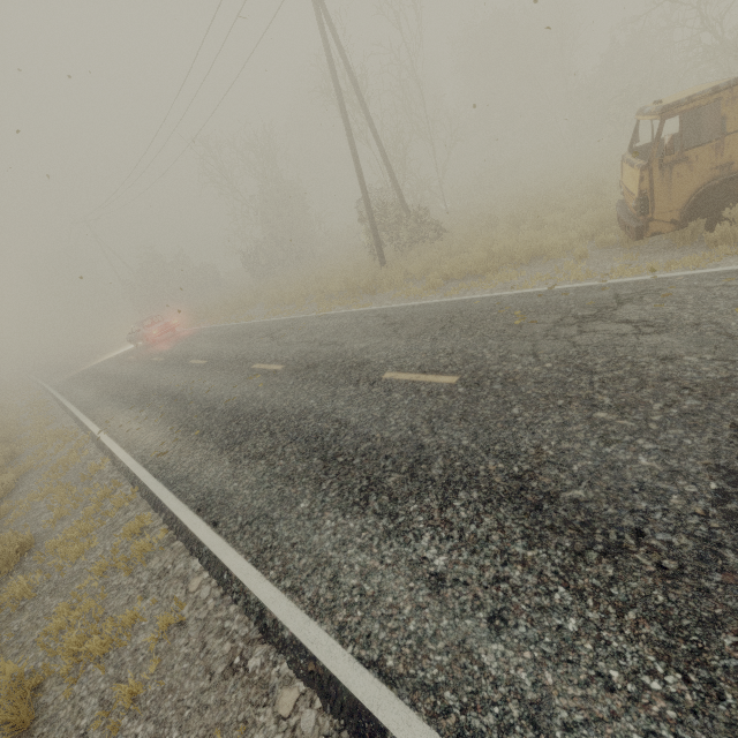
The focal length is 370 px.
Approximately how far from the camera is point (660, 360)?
4.27 meters

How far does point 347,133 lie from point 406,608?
51.4 feet

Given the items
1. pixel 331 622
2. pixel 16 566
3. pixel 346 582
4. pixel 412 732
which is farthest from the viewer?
pixel 16 566

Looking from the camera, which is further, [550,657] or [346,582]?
[346,582]

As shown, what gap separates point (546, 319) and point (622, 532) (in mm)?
4152

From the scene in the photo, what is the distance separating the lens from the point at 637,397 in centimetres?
390

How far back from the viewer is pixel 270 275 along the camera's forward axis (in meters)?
32.2

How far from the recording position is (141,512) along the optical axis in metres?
6.14

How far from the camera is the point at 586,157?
21.5 m

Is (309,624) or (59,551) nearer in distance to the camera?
(309,624)

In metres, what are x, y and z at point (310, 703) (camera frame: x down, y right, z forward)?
(2.52, -0.44, 2.78)

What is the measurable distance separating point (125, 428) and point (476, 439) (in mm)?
9686

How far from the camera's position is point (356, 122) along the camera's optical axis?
62.2ft

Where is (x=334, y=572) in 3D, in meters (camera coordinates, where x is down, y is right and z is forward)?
(1.95, -0.33, 3.53)

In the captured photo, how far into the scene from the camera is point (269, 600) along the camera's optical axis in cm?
358

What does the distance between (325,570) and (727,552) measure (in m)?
3.11

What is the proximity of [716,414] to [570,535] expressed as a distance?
185cm

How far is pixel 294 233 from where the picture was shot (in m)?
29.3

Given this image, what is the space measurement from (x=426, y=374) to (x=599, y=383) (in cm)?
248

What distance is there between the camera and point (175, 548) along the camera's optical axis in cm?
497

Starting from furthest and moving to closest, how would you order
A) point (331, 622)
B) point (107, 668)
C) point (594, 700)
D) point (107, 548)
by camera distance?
point (107, 548)
point (107, 668)
point (331, 622)
point (594, 700)

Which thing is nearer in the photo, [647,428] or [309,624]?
[309,624]

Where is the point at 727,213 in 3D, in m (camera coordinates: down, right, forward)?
(-2.83, 6.54, 6.74)
